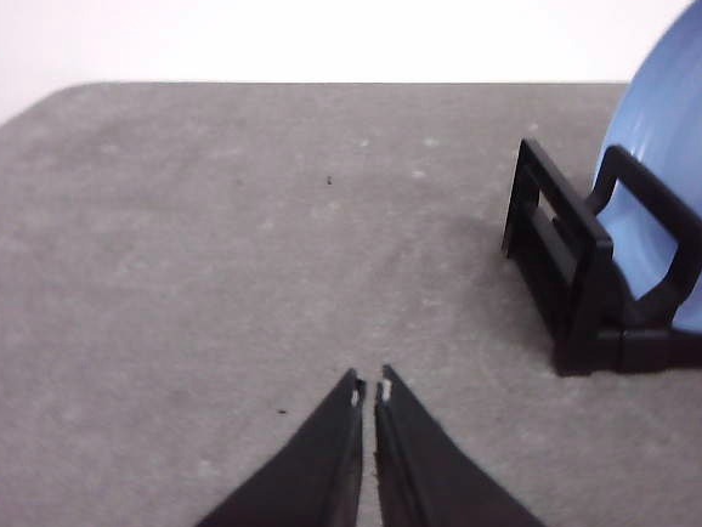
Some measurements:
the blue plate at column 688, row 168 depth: 0.32 m
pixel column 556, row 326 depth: 0.29 m
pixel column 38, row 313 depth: 0.33 m
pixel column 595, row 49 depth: 0.66 m
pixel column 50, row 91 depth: 0.72 m
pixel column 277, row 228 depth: 0.40 m
